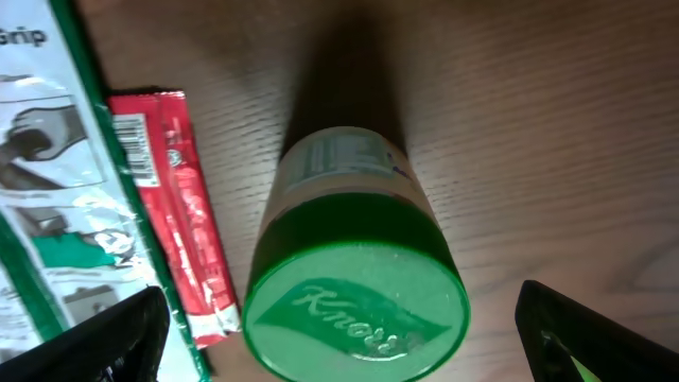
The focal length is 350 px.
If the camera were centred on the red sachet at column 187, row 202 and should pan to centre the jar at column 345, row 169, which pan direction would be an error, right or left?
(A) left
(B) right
A
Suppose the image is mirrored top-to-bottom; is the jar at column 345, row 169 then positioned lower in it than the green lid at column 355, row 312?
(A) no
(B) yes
B
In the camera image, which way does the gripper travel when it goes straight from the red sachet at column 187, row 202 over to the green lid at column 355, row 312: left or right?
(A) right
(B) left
A
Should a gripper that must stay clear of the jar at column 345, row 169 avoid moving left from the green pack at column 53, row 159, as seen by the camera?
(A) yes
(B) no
B
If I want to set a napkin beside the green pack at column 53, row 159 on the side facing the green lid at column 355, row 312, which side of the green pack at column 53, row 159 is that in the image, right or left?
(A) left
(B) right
B
